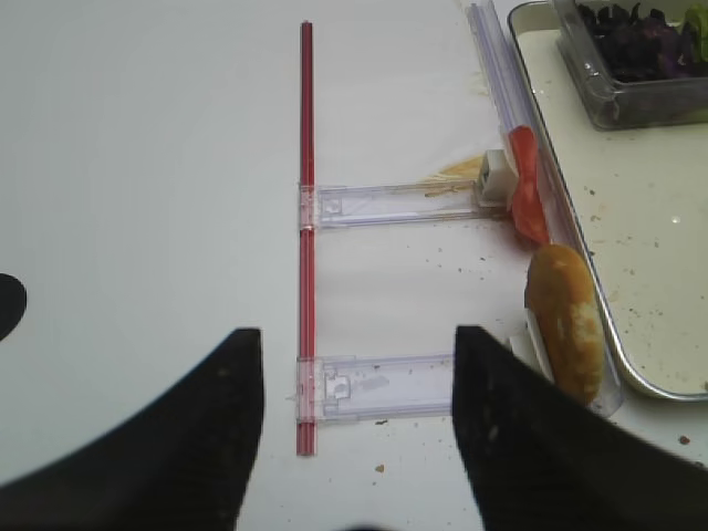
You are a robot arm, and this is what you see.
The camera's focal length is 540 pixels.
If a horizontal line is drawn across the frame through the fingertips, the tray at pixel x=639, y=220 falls above it.
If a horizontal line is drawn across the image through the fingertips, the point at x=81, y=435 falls below it.
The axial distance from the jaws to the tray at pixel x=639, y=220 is 26.3 cm.
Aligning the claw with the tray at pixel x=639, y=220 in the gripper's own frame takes 20.5 cm right and 5.9 cm down.
